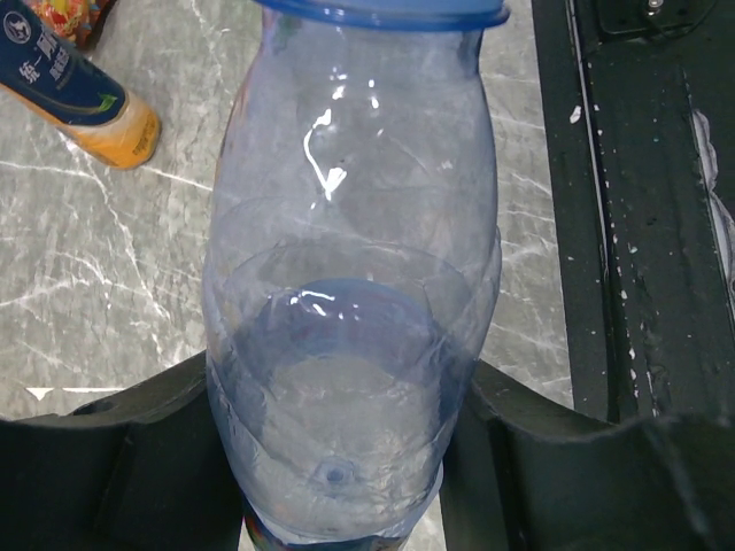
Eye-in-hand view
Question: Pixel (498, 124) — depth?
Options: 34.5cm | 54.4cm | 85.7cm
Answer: 34.5cm

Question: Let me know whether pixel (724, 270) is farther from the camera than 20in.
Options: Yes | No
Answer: No

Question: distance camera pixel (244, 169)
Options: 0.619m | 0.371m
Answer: 0.371m

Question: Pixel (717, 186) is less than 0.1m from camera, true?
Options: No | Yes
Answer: No

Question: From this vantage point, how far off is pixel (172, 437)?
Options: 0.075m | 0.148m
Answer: 0.075m

